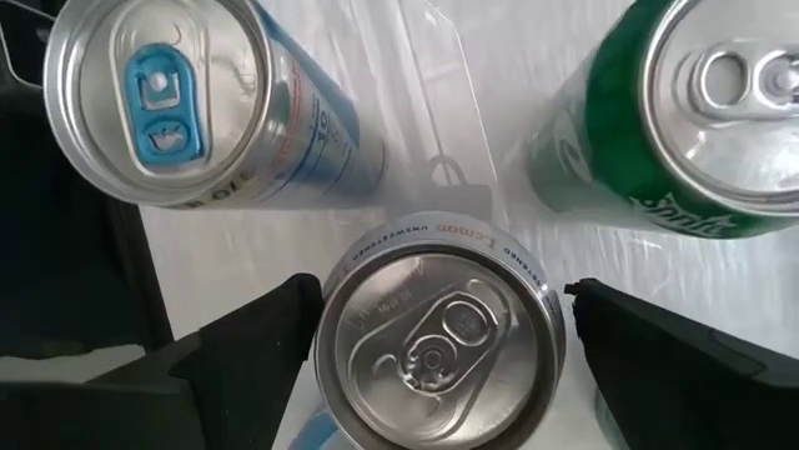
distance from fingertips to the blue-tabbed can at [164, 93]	81 mm
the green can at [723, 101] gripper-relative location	right by 55 mm, up by 51 mm, back by 9 mm
